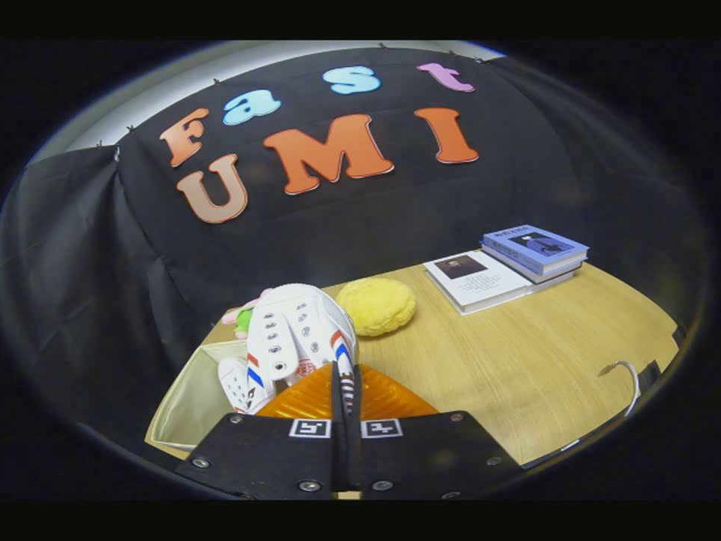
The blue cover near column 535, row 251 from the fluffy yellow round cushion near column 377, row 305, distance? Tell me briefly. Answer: The distance is about 39 cm.
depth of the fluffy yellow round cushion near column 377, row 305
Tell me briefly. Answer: Estimated at 43 cm.
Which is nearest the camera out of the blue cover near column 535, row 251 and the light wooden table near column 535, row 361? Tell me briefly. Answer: That would be the light wooden table.
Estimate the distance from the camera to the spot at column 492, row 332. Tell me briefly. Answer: 38 cm from the camera.
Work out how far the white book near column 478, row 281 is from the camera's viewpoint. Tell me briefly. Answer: It's 51 cm away.
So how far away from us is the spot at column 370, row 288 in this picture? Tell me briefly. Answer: It's about 47 cm away.
